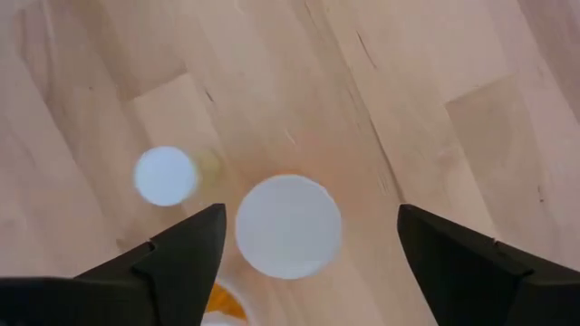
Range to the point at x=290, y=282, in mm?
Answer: Roughly 195mm.
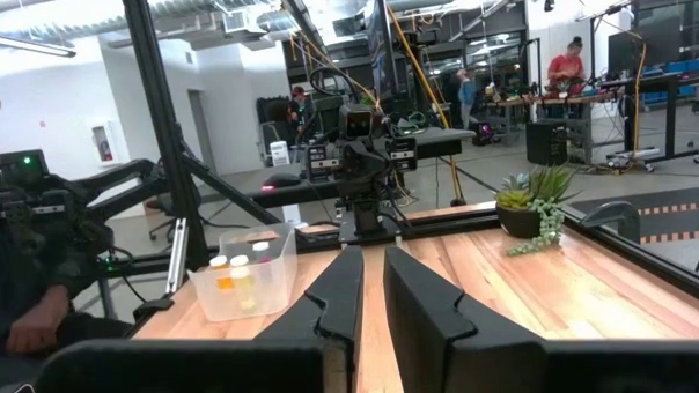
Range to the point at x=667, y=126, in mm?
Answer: Roughly 3824mm.
